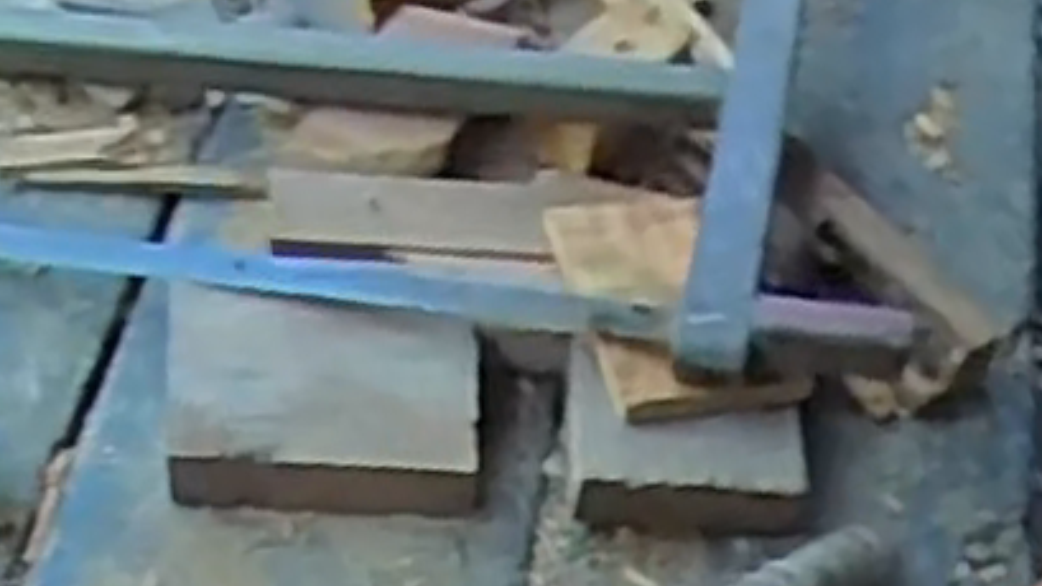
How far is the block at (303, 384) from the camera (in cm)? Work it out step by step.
Opposite edges: (166, 398), (478, 398)
Physical size ≈ 14.6 cm
Apparent size = 478 - 166 = 312 px
Focal length ≈ 1770 px
Depth = focal length * physical size / apparent size = 1770 * 14.6 / 312 = 82.8 cm
